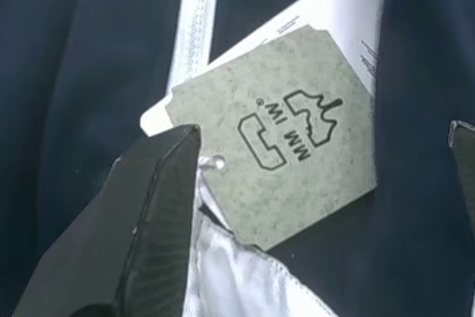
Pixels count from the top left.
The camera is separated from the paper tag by 17.3 centimetres.
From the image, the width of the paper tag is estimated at 6.1 centimetres.
